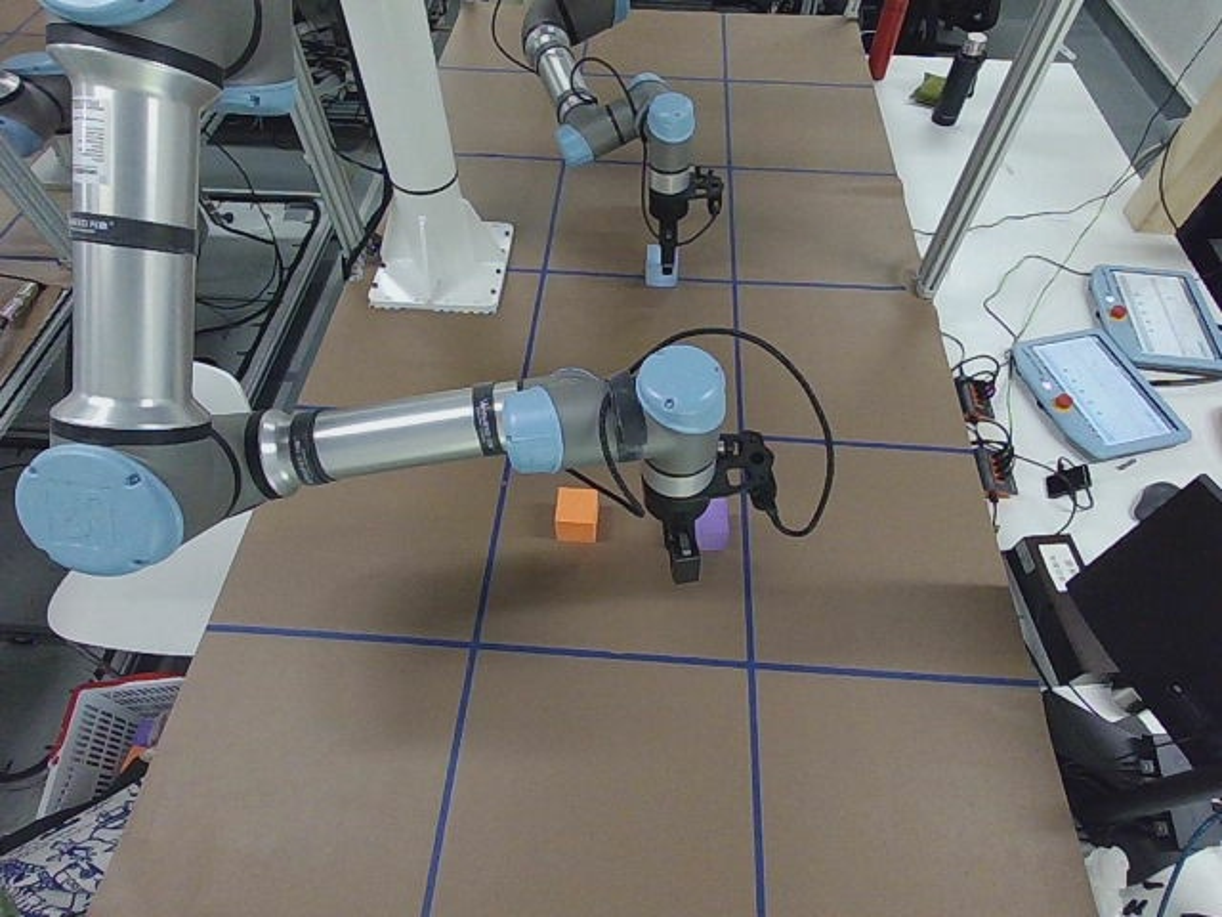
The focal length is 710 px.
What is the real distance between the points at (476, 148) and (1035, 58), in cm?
119.2
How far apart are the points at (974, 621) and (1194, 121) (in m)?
1.326
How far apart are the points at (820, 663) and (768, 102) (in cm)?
150.1
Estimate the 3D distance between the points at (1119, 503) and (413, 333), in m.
1.350
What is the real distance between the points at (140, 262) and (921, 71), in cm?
229.3
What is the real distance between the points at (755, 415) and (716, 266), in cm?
40.6
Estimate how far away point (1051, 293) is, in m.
1.592
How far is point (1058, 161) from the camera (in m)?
1.899
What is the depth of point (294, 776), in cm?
92.0
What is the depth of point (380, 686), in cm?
98.6
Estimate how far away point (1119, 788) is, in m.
0.971
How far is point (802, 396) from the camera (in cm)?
129.0
